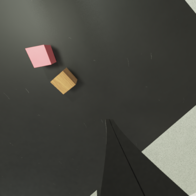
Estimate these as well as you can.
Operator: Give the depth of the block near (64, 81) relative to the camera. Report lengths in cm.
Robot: 21.8 centimeters
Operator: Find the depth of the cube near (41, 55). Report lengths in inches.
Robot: 7.6 inches
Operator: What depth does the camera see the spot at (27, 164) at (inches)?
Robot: 16.2 inches
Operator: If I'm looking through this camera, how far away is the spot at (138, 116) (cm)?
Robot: 33.6 centimeters
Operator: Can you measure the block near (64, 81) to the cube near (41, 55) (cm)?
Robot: 6.5 centimeters
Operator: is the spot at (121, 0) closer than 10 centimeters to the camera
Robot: nope
